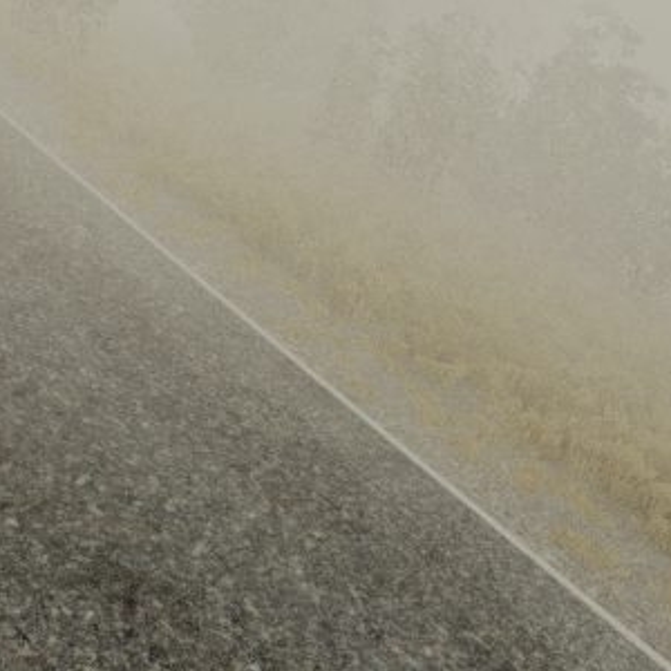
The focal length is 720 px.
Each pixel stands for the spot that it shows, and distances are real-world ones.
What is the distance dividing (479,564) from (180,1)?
31.4 meters

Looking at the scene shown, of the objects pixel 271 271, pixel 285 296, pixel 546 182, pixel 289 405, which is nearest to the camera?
pixel 289 405

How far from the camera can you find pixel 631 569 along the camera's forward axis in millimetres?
7512

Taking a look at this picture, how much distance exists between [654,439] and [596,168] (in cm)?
1523

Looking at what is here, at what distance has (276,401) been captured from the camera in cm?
724

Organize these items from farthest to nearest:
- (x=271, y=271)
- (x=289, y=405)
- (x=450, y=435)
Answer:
(x=271, y=271) → (x=450, y=435) → (x=289, y=405)

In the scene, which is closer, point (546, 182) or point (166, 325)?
point (166, 325)

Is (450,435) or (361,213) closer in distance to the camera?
(450,435)

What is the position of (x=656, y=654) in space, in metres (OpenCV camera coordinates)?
(2.86, 2.84, 6.03)

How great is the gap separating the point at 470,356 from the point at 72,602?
8.16 metres

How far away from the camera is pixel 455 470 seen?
26.0 feet

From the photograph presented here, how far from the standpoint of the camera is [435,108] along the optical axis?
72.4ft

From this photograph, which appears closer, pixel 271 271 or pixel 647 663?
pixel 647 663

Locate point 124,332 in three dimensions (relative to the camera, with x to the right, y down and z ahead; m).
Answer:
(-2.01, -0.02, 7.19)

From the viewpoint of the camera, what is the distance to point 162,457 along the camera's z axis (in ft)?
18.5

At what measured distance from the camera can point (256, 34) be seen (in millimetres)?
26096

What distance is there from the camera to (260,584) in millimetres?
4816

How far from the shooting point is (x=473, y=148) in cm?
2394

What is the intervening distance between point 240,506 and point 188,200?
27.4ft

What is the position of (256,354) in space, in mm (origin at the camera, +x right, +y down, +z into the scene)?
(-842, 222, 8052)

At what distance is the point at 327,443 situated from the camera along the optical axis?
690 cm

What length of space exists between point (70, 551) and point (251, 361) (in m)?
3.59

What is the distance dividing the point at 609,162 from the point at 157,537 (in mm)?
23488
